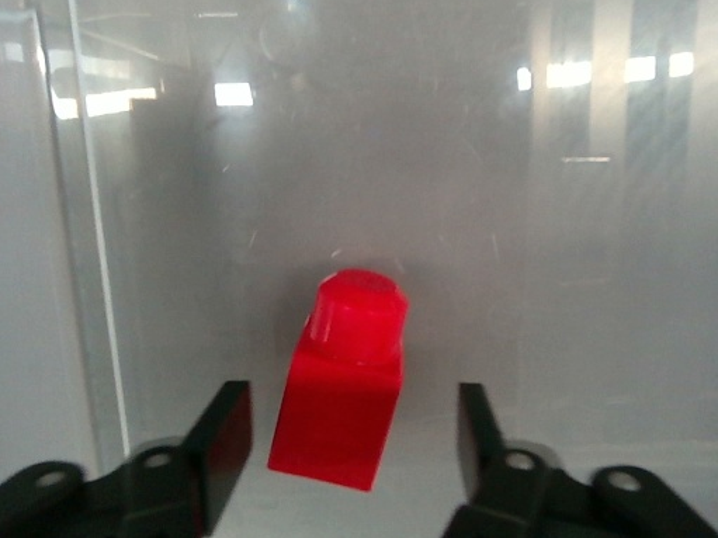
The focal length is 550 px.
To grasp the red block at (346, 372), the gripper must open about 3.0 centimetres.
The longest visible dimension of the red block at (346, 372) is 6.2 centimetres.
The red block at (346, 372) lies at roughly 14.6 centimetres from the camera.
